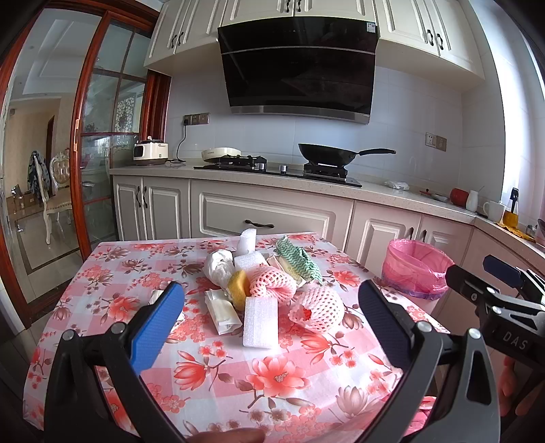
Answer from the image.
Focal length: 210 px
[request] Point 342,329 and point 341,134: which one is nearer to the camera?
[reply] Point 342,329 sits closer.
[request] Point 332,299 — depth?
[reply] It's roughly 33.2 centimetres from the lens.
[request] Tell me how far into the scene point 411,172 sits, measured from the camera.
[reply] Estimated at 111.0 centimetres.
[request] Which is closer to where the photo was taken from, point 435,302 or point 164,235?
[reply] Point 435,302 is in front.
[request] Work out how far point 284,292 is from the camera's viewpoint.
[reply] 38.3 centimetres, roughly.
